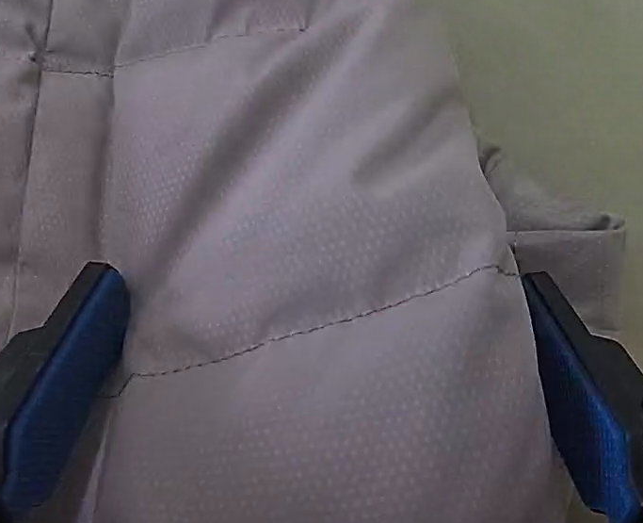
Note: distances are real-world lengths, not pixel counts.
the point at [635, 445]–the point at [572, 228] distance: 2.7 in
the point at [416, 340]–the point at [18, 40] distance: 5.0 in
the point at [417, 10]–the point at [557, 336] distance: 3.2 in
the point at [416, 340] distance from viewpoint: 3.7 in
